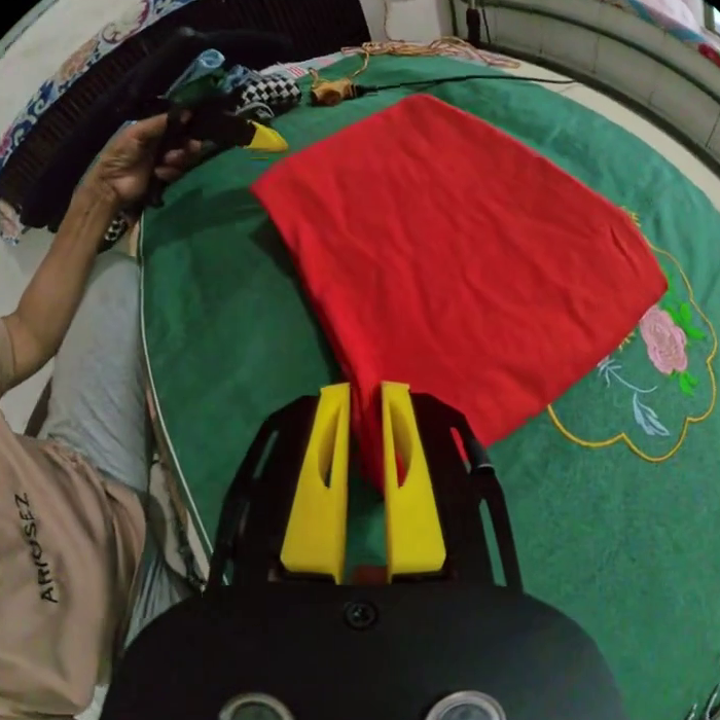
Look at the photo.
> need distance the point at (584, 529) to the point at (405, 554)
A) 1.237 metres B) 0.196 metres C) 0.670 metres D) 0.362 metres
B
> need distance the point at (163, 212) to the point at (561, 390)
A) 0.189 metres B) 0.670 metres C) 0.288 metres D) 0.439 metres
B
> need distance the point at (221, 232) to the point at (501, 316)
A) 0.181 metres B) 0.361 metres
B
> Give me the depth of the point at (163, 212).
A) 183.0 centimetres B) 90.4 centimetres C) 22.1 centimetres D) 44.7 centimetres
D
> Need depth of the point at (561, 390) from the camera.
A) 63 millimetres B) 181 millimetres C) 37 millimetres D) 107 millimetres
B
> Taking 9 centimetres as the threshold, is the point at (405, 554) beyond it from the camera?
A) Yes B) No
B
